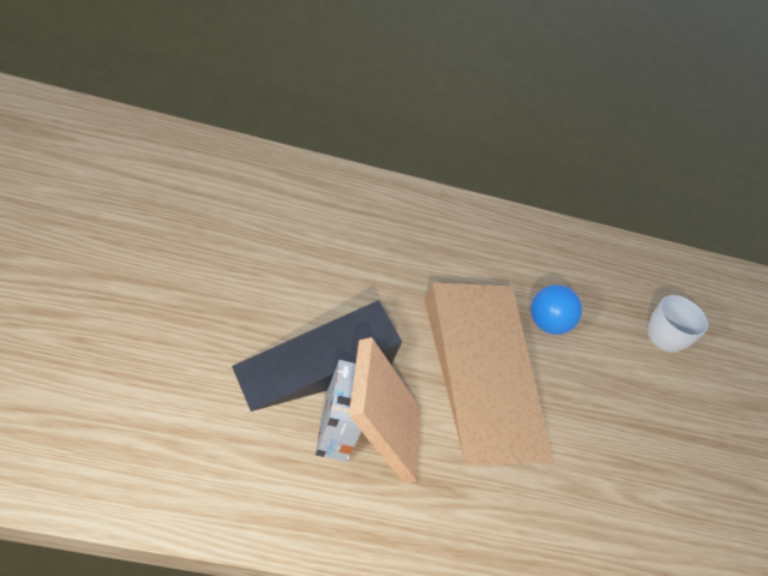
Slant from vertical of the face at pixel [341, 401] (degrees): 90°
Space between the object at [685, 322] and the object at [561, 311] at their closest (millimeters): 100 millimeters
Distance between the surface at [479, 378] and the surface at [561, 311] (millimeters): 126 millimeters
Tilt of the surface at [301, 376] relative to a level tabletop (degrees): 21°
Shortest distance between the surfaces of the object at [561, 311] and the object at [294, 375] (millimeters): 189 millimeters
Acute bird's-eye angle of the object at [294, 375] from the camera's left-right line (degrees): 27°
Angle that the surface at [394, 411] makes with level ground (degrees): 51°
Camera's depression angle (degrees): 47°
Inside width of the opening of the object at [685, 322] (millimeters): 58 millimeters
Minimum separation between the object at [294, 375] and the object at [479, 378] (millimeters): 61 millimeters
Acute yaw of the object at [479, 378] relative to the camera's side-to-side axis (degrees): 80°
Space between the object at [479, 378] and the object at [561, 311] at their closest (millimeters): 20 millimeters
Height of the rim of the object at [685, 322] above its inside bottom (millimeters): 39 millimeters
